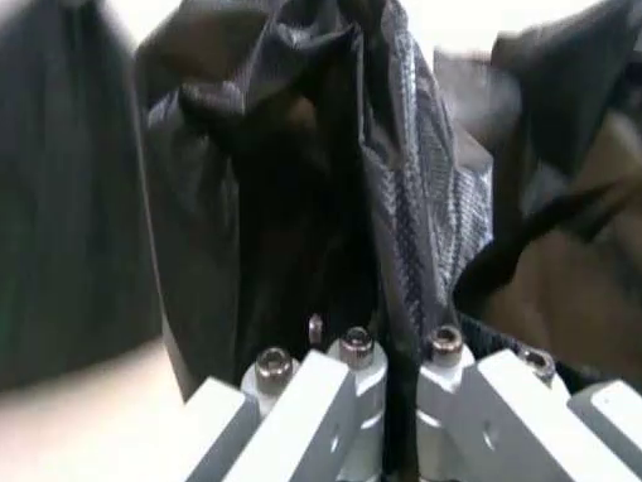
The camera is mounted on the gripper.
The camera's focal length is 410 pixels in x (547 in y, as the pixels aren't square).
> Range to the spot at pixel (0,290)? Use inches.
About 17.4 in.
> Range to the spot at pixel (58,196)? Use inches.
About 18.1 in.
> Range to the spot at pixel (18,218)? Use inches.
About 17.2 in.
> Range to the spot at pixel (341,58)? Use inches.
About 4.6 in.
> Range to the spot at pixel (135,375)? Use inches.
About 24.8 in.
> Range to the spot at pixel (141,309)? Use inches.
About 22.5 in.
